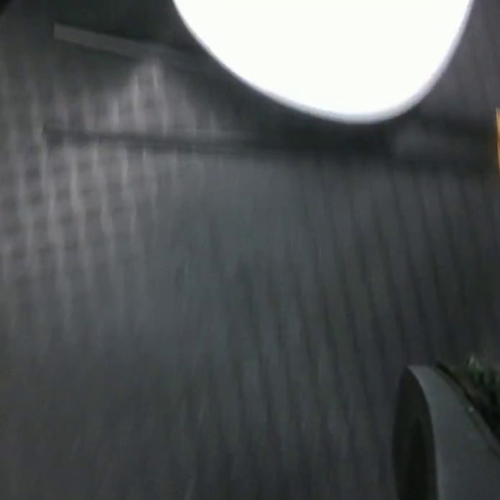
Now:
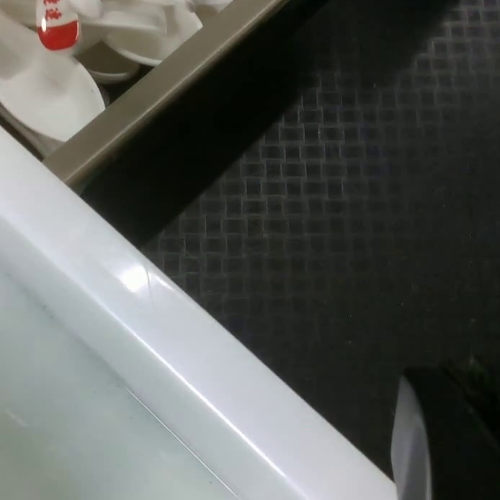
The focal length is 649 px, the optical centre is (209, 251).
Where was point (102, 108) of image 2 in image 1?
out of view
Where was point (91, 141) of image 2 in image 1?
out of view
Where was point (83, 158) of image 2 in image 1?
out of view
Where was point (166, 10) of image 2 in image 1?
out of view
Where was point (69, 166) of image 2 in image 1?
out of view
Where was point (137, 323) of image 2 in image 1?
out of view
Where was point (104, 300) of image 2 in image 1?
out of view
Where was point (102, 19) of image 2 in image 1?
out of view
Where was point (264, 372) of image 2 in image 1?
out of view
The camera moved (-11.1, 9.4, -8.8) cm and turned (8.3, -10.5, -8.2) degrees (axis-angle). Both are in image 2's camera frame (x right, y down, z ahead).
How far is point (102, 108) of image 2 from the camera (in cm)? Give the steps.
Match in image 1: out of view, so can't triangulate
Depth by eye ≈ 30.9 cm
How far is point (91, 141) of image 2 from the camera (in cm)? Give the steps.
Match in image 1: out of view, so can't triangulate
Depth by eye ≈ 25.1 cm
